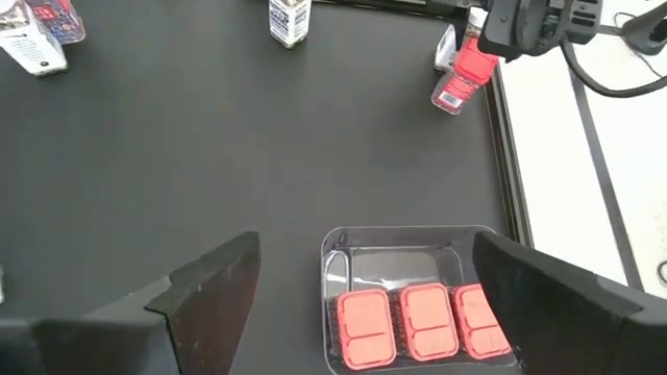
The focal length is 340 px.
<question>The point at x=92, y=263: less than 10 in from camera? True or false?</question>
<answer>False</answer>
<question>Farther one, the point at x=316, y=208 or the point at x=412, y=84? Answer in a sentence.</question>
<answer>Of the point at x=316, y=208 and the point at x=412, y=84, the more remote from the camera is the point at x=412, y=84.</answer>
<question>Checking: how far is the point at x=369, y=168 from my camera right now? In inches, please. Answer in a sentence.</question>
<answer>Seen from the camera, the point at x=369, y=168 lies at a depth of 18.0 in.</answer>
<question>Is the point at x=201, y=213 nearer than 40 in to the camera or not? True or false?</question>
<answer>True</answer>
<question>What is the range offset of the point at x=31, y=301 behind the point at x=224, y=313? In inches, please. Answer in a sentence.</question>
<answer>The range offset of the point at x=31, y=301 beyond the point at x=224, y=313 is 10.4 in.</answer>
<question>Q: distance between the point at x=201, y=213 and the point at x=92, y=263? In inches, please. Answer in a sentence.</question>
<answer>The vector from the point at x=201, y=213 to the point at x=92, y=263 has a length of 4.8 in.</answer>
